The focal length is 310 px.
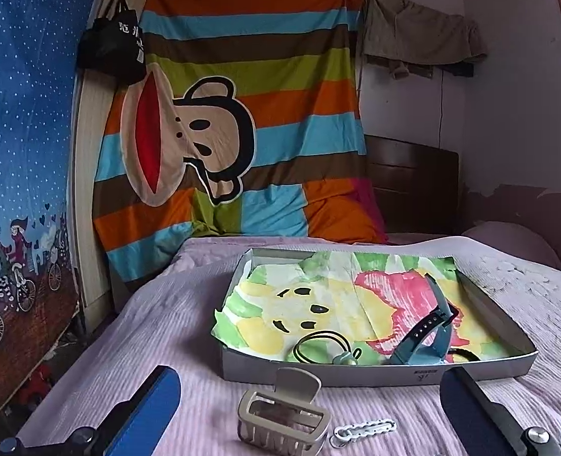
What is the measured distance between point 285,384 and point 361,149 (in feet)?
5.187

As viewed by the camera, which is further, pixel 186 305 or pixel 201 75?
pixel 201 75

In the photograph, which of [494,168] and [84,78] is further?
[494,168]

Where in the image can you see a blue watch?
[422,341]

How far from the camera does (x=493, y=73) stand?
54.05 inches

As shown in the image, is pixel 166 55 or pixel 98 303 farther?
pixel 166 55

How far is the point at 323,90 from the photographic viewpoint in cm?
152.2

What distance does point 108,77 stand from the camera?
114.7cm

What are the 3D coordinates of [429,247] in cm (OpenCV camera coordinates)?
(29.9, 3.1, 58.1)

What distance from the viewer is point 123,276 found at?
1.252 metres

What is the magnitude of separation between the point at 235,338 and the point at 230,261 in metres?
0.254

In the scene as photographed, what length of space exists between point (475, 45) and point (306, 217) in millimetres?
1558

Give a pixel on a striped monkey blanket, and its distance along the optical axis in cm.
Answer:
(234, 150), 147.6 cm

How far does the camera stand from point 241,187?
1407mm

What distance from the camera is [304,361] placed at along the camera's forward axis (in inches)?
10.78

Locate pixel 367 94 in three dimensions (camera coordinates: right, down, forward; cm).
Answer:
(48.9, -80.8, 168.1)

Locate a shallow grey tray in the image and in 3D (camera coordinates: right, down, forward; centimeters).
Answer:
(492, 374), at (21.6, 14.2, 23.8)

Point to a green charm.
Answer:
[345, 358]

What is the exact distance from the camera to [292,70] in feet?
5.073

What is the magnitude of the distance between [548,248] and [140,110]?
1.865 m

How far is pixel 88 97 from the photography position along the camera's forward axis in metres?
1.040

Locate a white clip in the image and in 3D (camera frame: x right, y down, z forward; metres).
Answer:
(363, 430), at (0.060, 0.148, 0.189)
